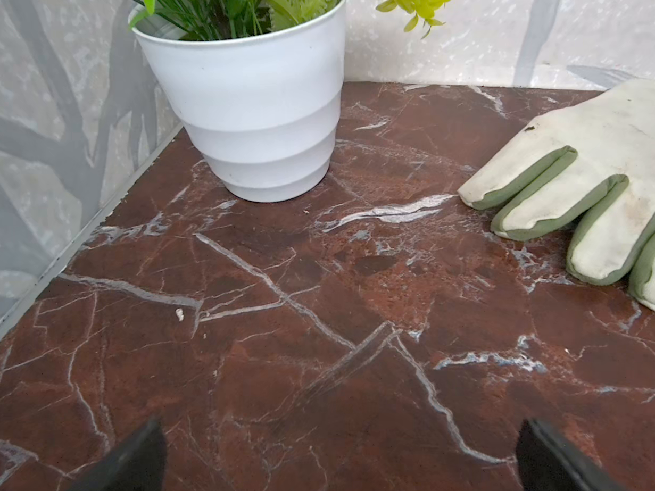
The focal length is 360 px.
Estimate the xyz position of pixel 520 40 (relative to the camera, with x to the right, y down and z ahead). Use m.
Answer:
(0.205, -0.203, 0.365)

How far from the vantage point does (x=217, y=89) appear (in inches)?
7.62

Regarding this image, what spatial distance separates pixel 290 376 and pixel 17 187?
26.8cm

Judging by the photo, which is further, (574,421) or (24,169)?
(24,169)

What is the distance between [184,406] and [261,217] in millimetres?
127

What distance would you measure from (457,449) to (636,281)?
0.135 m

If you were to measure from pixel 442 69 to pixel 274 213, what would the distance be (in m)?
0.274

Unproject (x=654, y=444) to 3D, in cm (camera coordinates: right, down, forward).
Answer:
(14.5, 8.3, 15.4)

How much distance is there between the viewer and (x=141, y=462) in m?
0.088

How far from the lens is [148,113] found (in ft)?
1.326

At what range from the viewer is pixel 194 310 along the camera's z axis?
0.221 m

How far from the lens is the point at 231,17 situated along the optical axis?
0.661ft

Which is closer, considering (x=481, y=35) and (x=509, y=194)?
(x=509, y=194)

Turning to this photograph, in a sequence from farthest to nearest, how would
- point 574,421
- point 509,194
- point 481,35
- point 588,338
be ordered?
point 481,35 > point 509,194 > point 588,338 > point 574,421

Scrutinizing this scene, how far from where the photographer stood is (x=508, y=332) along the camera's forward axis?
19.3 cm

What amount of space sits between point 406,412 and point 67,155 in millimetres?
343

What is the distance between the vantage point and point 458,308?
205 millimetres

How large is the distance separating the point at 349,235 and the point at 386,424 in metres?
0.116

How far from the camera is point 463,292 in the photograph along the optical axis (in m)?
0.211

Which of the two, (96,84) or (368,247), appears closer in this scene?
(368,247)

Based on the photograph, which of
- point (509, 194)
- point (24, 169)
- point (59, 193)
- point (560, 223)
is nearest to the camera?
point (560, 223)

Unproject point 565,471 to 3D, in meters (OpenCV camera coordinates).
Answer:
(0.050, 0.044, 0.074)

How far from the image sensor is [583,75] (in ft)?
1.221
